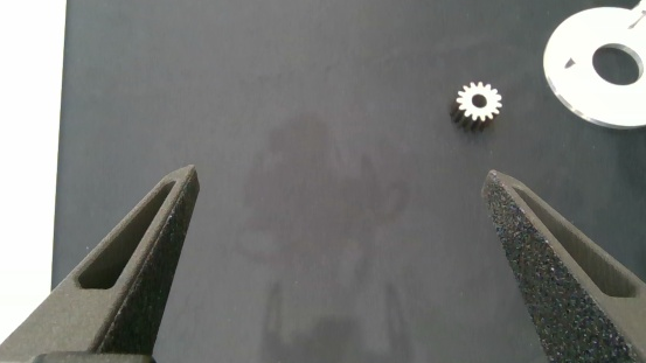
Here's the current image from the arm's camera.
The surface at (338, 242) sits 35.9 centimetres from the camera.
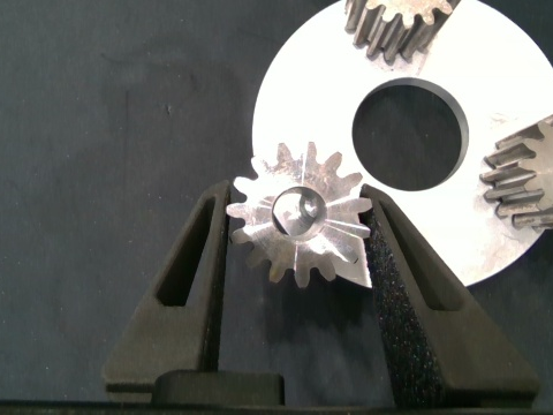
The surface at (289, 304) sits 16.6 centimetres from the camera.
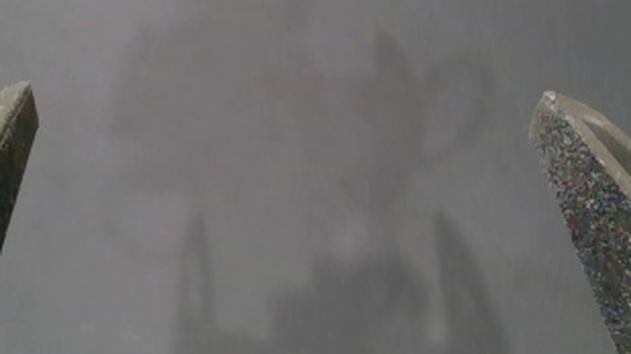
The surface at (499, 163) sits 28.1 centimetres from the camera.
